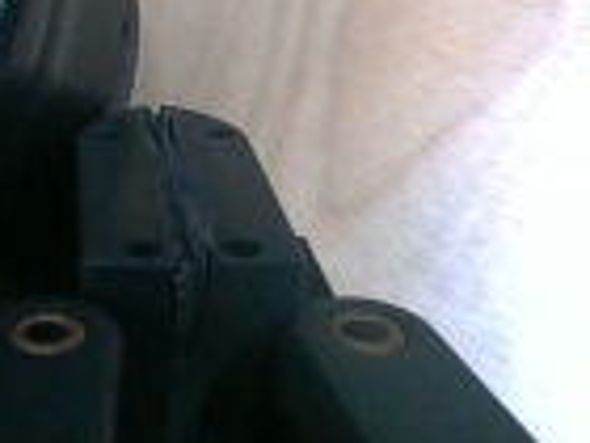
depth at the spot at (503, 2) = 11.9 centimeters
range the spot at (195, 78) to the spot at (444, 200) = 3.3 centimeters
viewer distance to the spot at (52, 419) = 6.2 centimeters
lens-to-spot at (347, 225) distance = 11.4 centimeters
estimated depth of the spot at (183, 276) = 7.6 centimeters
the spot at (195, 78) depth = 11.6 centimeters
